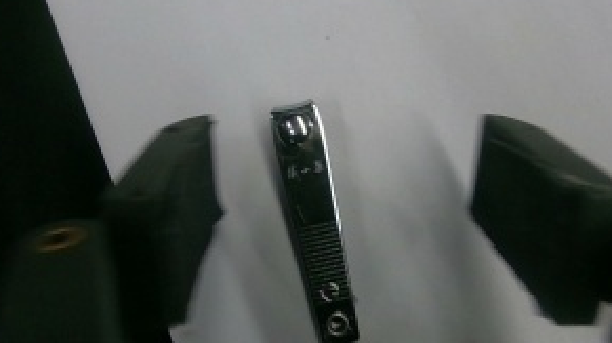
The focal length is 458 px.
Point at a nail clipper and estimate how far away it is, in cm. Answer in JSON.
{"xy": [313, 222], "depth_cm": 11.3}
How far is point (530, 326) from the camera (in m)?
0.108
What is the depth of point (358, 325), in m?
0.111
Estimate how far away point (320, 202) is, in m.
0.113
